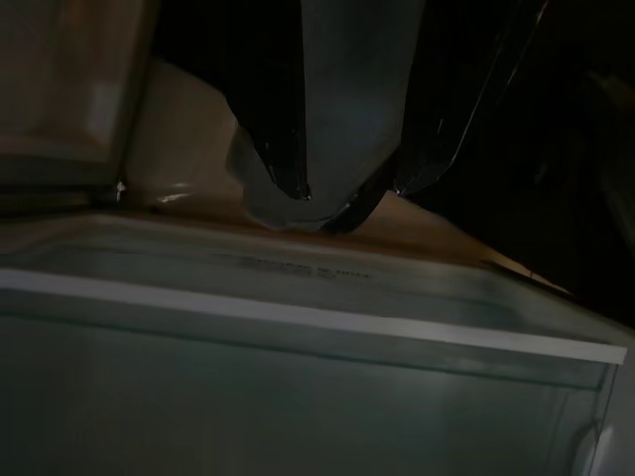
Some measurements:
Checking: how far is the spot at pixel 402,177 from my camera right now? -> 8.5 cm
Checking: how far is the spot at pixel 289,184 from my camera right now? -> 8.6 cm
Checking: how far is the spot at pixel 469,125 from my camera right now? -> 7.5 cm
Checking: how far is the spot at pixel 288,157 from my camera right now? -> 7.9 cm
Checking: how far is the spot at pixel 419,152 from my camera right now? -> 7.6 cm
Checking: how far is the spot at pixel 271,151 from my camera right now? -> 7.9 cm
